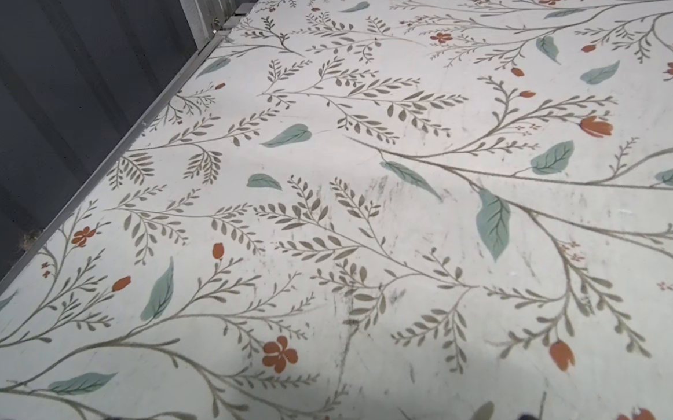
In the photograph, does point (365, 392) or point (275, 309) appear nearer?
point (365, 392)

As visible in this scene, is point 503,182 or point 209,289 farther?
point 503,182

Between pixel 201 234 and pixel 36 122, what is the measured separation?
0.178m

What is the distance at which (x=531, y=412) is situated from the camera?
5.43 inches

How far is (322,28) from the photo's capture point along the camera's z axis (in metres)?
0.337

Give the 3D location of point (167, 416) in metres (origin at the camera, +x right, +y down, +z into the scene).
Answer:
(-0.067, 0.076, 0.148)

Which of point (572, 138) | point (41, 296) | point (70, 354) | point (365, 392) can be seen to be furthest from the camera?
point (572, 138)

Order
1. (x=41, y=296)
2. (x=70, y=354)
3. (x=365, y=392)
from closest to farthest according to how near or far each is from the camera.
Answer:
(x=365, y=392), (x=70, y=354), (x=41, y=296)

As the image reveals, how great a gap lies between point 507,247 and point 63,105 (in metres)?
0.324

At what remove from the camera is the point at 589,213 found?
187 millimetres

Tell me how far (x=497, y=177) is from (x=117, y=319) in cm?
20.0

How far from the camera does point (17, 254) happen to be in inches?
10.48

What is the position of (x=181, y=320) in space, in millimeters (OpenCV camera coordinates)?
(-72, 48, 175)

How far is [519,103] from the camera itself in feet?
0.795

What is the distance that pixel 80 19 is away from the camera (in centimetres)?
30.1

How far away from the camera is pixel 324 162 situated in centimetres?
23.0

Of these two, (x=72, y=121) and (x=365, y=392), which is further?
(x=72, y=121)

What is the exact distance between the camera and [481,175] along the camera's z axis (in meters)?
0.210

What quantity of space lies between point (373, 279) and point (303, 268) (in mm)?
34

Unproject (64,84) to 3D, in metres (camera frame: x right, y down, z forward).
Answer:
(-0.212, -0.091, 0.293)

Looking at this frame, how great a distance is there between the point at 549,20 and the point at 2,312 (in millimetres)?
386

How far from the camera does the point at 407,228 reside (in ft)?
0.634

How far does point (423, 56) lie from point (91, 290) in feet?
0.834
